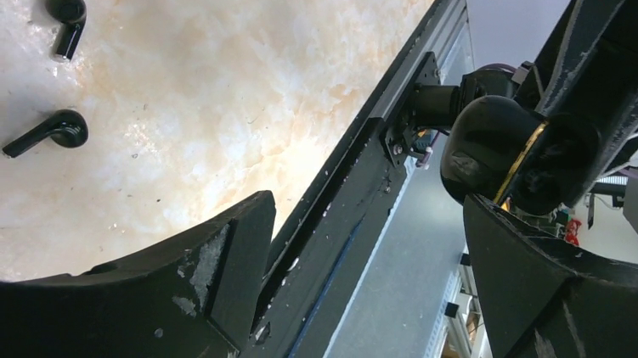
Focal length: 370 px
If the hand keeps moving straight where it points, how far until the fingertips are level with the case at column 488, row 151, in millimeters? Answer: Roughly 7 millimeters.
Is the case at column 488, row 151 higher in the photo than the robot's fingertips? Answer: Yes.
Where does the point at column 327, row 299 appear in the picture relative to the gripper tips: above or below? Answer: The point at column 327, row 299 appears below the gripper tips in the picture.
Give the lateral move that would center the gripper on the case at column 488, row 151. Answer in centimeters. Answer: About 4.5 centimeters right, I think.
